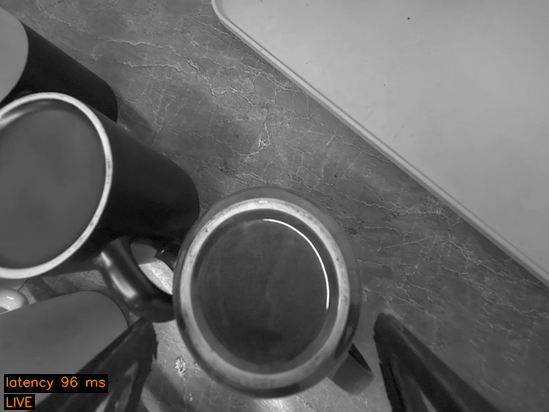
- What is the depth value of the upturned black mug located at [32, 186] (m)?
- around 0.098 metres
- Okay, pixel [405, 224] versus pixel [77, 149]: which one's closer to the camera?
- pixel [77, 149]
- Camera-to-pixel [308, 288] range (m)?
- around 0.095 metres
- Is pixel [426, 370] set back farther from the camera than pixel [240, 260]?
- nope
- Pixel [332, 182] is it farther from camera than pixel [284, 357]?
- yep
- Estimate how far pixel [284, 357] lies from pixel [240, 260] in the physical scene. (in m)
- around 0.039 metres
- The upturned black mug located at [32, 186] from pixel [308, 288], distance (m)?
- around 0.129 metres
